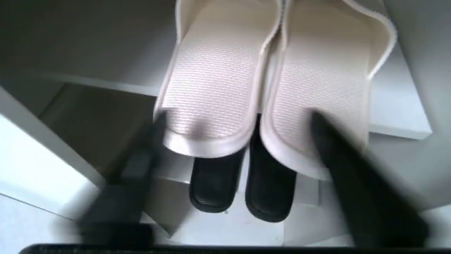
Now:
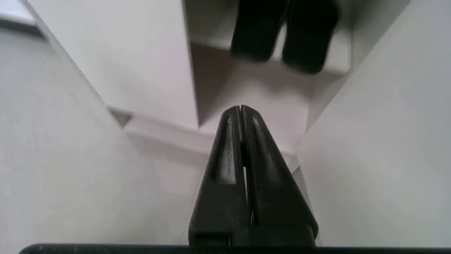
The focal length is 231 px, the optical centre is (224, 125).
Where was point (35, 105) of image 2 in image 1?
out of view
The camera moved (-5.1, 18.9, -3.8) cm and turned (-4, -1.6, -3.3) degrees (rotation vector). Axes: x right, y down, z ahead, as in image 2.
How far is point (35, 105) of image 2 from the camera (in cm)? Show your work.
Same point in image 1: out of view, so can't triangulate
Depth ≈ 77.9 cm
